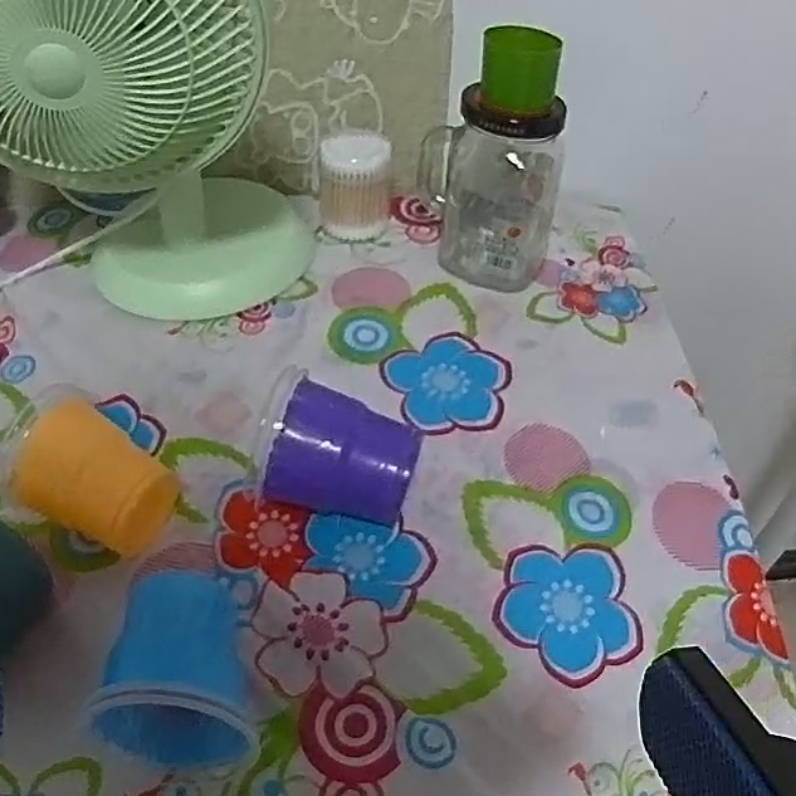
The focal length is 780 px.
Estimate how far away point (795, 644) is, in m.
1.13
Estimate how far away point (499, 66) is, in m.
0.45
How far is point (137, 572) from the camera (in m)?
0.40
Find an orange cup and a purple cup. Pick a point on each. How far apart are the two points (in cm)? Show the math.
Orange cup: at (94, 473), depth: about 37.9 cm
Purple cup: at (340, 454), depth: about 38.1 cm
Difference in the image plane: about 12.4 cm
Depth difference = 38.1 - 37.9 = 0.2 cm
Total distance = sqrt(difference in the image plane^2 + depth difference^2) = sqrt(12.4^2 + 0.2^2) = 12.4 cm
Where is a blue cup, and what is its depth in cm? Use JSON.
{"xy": [176, 668], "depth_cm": 29.6}
